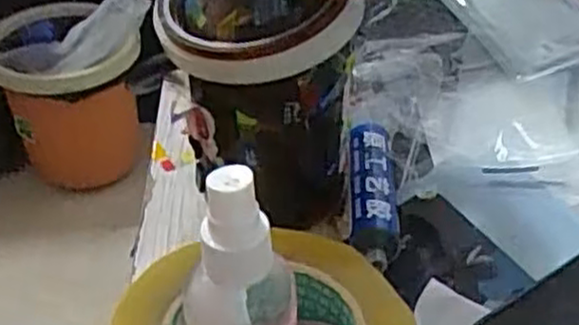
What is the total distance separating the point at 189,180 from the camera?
44.2cm

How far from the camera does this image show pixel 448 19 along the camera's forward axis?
1.592ft

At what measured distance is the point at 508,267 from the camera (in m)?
0.36

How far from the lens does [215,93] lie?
0.35 meters

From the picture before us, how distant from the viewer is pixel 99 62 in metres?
1.41

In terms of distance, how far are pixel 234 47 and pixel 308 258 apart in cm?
9.7

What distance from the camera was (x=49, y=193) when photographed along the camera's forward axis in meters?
1.56

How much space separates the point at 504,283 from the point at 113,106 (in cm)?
116.4

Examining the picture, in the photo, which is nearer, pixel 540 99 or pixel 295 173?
pixel 295 173

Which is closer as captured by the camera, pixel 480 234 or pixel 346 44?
pixel 346 44

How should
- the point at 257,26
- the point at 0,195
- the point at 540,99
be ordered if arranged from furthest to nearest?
1. the point at 0,195
2. the point at 540,99
3. the point at 257,26

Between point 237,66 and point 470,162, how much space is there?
15.5cm

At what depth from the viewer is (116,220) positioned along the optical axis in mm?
1525

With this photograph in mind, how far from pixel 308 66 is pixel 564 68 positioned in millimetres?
201

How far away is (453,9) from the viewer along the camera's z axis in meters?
0.48

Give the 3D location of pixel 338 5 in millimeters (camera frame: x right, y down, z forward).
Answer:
(22, -69, 338)

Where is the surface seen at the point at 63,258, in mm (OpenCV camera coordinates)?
(-412, 176, 1438)

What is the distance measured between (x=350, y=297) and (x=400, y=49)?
0.665 ft

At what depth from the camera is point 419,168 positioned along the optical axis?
42.1cm

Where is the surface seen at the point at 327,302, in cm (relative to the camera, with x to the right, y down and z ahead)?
(1.7, 6.2, 33.1)

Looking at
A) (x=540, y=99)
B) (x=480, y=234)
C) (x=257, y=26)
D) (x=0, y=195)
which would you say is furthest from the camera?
(x=0, y=195)

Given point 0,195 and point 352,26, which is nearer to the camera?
point 352,26

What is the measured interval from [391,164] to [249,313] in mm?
177
